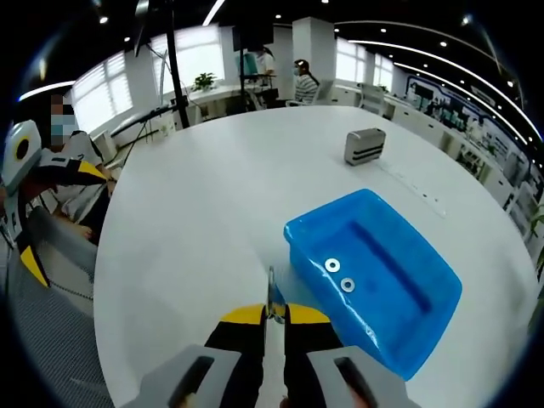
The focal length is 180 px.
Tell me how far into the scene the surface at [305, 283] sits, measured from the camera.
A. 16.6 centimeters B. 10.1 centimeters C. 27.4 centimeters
A. 16.6 centimeters
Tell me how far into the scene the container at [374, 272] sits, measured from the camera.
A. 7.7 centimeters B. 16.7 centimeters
B. 16.7 centimeters
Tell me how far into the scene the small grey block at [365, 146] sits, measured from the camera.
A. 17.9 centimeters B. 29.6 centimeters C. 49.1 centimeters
B. 29.6 centimeters
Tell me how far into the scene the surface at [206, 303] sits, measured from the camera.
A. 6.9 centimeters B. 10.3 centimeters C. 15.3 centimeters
C. 15.3 centimeters
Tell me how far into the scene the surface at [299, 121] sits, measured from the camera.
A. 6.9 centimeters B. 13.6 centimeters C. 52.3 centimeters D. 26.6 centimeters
C. 52.3 centimeters
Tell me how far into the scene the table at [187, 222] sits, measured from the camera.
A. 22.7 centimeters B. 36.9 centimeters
A. 22.7 centimeters
